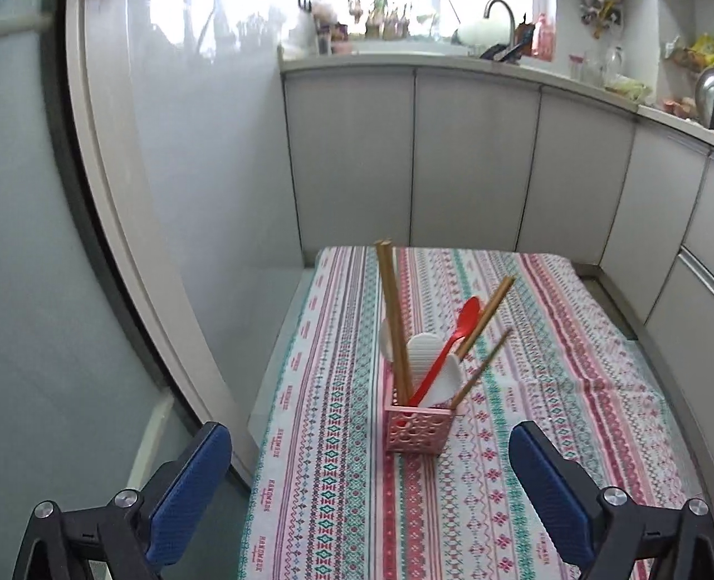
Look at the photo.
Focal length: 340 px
In the depth comparison of point (140, 204) and point (291, 537), the closer one is point (140, 204).
From the lens, point (379, 99) is about 94 centimeters away.
From point (291, 537) to point (140, 204) it is 36 centimeters.
The estimated depth of point (499, 92) from the camera is 88 centimeters.
